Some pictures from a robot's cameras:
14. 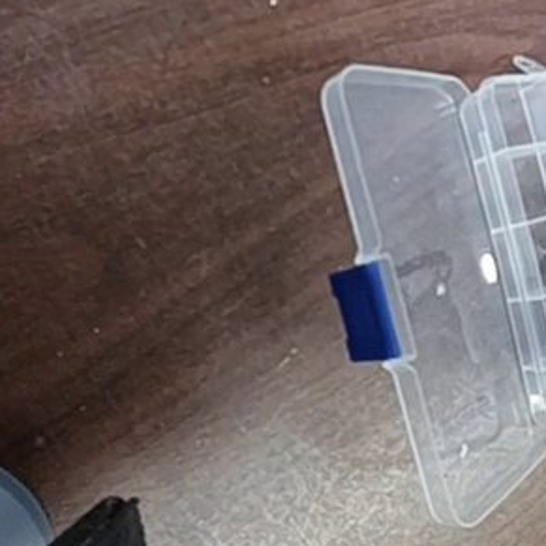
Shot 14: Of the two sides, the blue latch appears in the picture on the right.
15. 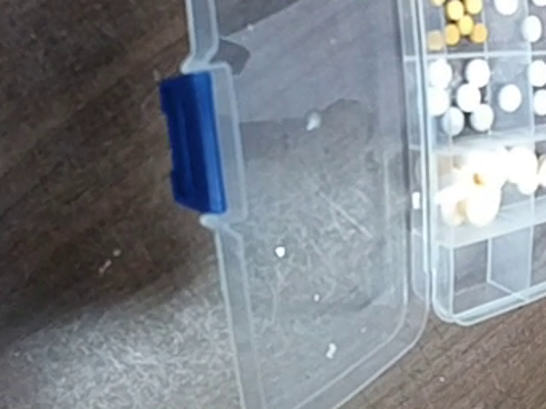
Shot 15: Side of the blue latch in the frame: left.
